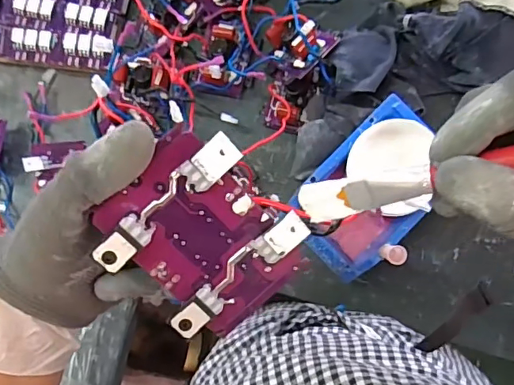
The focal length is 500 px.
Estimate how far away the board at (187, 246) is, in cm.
24.9
